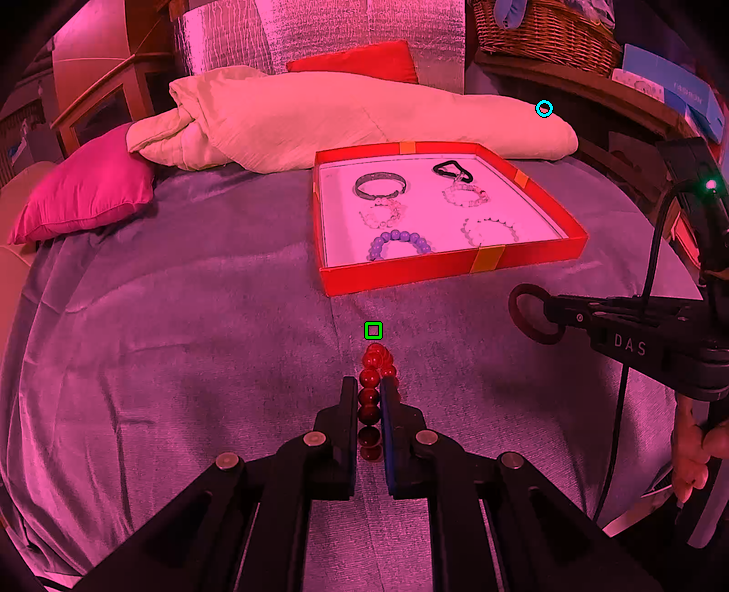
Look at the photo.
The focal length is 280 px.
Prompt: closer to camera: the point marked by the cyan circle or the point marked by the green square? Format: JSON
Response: {"answer": "point marked by the green square"}

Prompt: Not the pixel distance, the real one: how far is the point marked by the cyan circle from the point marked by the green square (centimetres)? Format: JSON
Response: {"answer_cm": 119.5}

